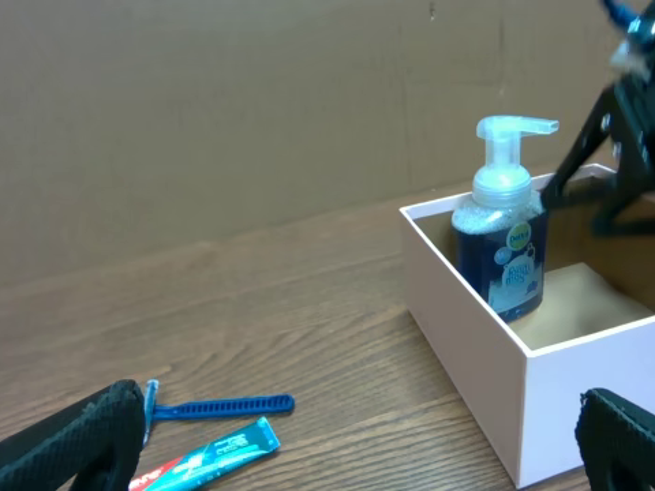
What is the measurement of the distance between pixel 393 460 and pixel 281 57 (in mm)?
455

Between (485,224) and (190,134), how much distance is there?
391 mm

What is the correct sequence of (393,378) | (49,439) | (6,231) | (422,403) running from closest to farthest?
(49,439)
(422,403)
(393,378)
(6,231)

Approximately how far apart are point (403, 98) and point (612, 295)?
0.35 metres

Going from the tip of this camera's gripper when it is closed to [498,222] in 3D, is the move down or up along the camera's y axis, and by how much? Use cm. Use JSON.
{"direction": "up", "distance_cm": 5.0}

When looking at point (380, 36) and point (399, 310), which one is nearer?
point (399, 310)

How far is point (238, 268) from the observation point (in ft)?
1.75

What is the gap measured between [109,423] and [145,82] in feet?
1.69

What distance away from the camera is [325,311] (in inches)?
16.71

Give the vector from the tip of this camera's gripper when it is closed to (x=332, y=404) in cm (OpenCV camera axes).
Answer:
(-0.3, 8.2, 22.8)

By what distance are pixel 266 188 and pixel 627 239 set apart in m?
0.42

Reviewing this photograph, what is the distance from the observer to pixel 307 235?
58.1 cm

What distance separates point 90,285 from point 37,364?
0.467 ft

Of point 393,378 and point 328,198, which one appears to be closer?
point 393,378

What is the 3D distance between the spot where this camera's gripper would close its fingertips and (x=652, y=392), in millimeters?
213

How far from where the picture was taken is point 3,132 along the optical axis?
20.58 inches

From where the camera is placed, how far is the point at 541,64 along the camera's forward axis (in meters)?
0.60

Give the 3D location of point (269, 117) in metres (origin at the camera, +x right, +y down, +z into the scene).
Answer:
(-0.071, -0.160, 0.564)

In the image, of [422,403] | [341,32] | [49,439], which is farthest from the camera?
[341,32]

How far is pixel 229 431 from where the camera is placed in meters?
0.32

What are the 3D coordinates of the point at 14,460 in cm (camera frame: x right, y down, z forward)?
(-4.4, 3.0, 6.6)

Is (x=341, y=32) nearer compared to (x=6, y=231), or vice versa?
(x=341, y=32)

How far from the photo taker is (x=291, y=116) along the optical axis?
0.57 meters

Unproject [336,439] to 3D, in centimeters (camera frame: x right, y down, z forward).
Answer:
(0.6, 13.0, 29.5)

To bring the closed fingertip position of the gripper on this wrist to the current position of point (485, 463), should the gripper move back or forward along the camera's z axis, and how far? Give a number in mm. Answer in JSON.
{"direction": "forward", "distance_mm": 164}

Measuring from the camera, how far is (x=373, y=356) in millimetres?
359

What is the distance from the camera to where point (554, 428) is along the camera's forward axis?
21.8 centimetres
